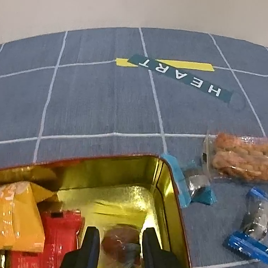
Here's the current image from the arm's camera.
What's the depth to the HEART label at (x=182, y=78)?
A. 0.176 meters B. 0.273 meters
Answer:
B
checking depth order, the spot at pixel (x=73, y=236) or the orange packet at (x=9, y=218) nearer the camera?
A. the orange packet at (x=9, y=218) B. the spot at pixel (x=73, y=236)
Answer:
A
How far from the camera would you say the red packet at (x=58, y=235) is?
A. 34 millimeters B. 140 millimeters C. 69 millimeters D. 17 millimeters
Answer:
B
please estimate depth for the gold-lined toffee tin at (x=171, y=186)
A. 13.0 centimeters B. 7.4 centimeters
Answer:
A
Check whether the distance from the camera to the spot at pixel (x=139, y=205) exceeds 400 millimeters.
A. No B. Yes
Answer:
A
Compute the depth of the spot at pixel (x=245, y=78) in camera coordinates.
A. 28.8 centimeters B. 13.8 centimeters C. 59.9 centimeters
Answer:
A
